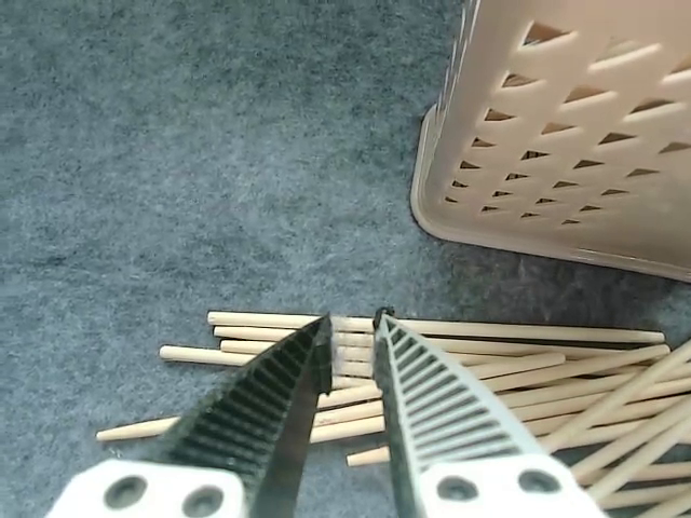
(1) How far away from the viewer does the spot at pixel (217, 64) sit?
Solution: It's about 252 mm away.
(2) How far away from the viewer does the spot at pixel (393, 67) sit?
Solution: It's about 251 mm away.
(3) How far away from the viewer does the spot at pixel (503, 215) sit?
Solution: It's about 194 mm away.
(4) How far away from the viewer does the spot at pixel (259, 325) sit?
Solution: It's about 207 mm away.
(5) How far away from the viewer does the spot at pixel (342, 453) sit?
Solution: It's about 197 mm away.
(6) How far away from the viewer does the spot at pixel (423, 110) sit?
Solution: It's about 244 mm away.
